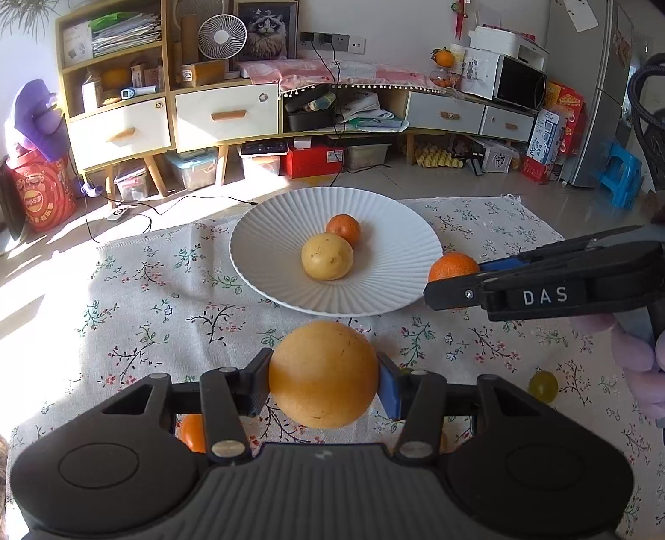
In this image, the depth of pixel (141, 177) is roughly 39.7 in.
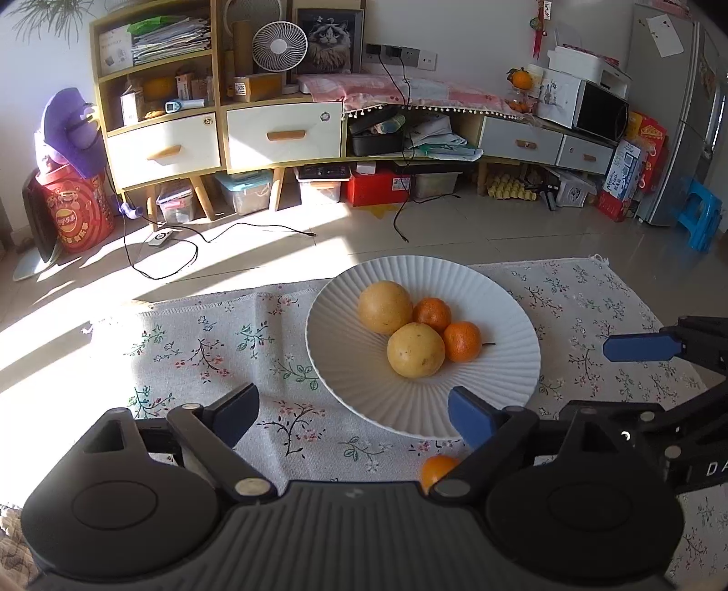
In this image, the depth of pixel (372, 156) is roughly 41.9 in.
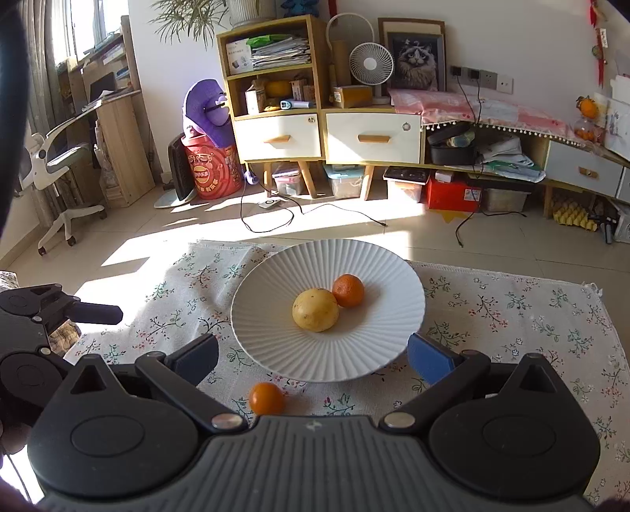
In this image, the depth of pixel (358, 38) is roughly 37.2 in.
